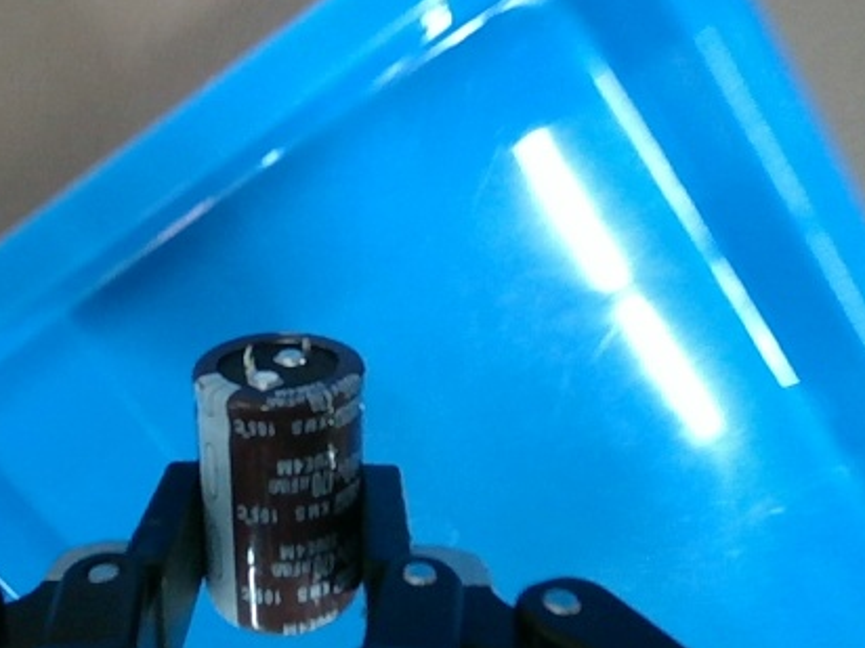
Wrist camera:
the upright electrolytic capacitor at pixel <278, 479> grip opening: 1 in
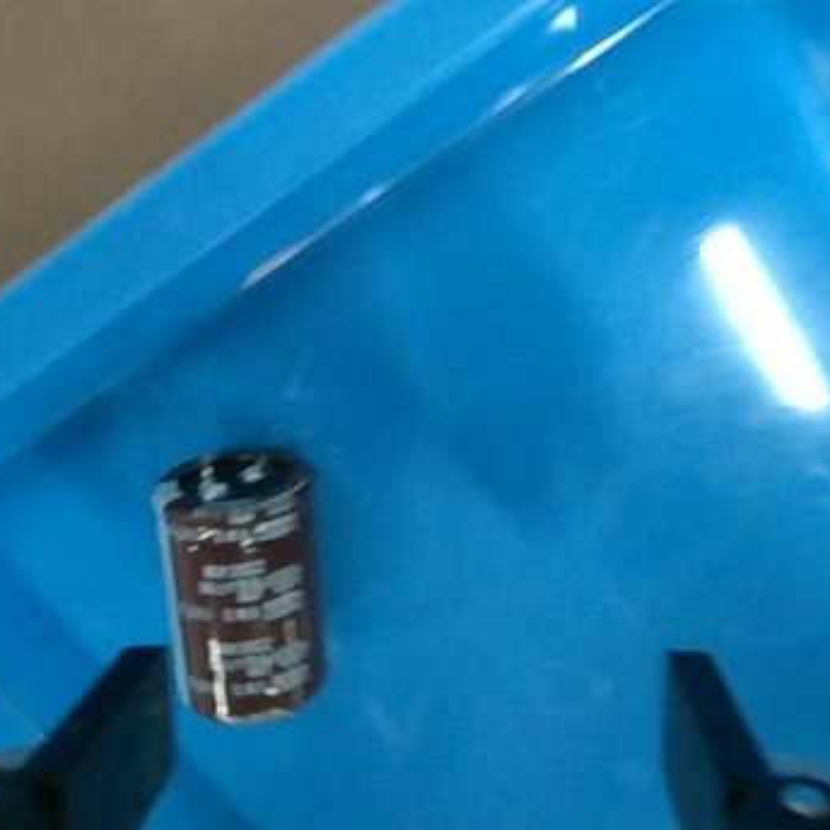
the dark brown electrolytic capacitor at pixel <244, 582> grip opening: 1 in
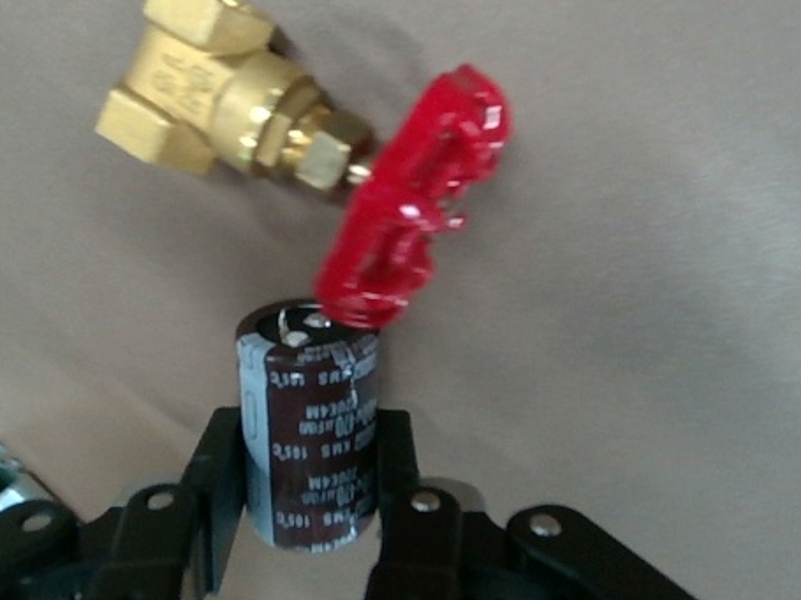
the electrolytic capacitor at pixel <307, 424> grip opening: 1 in
